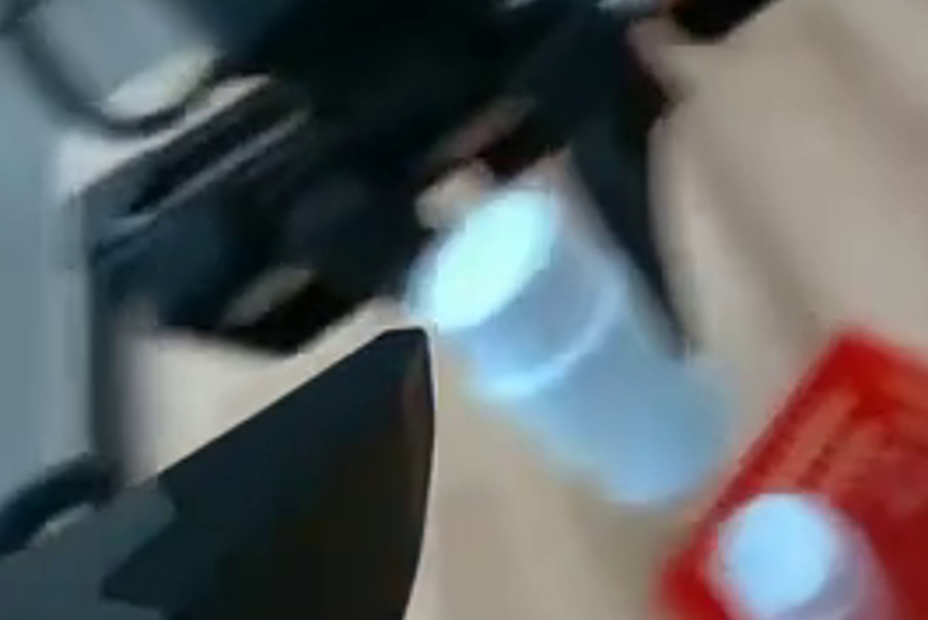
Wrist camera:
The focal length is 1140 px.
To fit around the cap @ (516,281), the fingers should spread 3.5 cm.
